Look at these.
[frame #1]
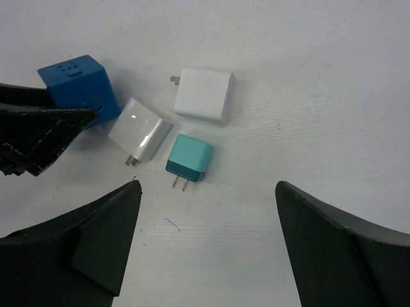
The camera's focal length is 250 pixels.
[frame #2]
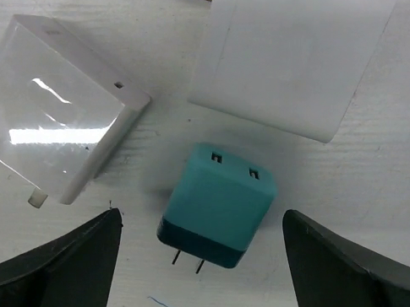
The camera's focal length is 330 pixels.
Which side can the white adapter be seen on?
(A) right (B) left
B
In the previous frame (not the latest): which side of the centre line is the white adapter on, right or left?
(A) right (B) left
B
